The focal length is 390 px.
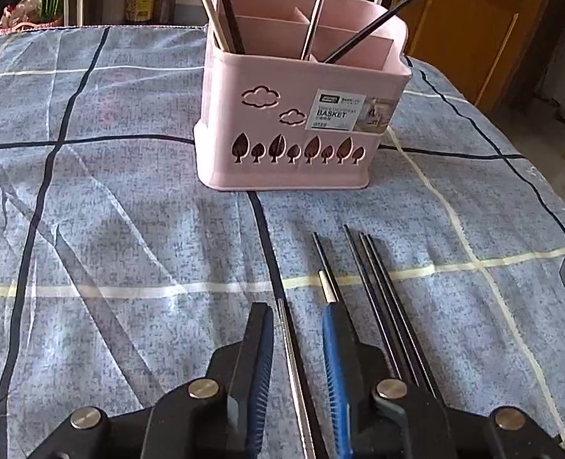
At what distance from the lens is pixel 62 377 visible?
17.0 centimetres

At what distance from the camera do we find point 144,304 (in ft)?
0.702

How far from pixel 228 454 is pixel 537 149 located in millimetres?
2956

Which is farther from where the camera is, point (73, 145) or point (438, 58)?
point (438, 58)

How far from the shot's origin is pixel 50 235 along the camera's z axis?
22.8 centimetres

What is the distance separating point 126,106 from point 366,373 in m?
0.344

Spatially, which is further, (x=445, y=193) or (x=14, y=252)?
(x=445, y=193)

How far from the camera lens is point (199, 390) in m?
0.079

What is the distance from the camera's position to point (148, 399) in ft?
0.576

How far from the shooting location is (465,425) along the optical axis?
0.066 meters

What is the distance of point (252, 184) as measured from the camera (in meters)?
0.304

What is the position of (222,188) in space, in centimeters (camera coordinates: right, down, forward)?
(-4.7, -3.2, 29.8)

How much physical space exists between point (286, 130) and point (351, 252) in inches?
3.94

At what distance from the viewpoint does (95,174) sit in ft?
0.898

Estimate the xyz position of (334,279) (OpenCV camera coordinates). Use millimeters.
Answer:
(34, 33, 252)

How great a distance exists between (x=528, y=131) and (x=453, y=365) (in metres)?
3.014

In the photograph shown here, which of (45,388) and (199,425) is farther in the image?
(45,388)
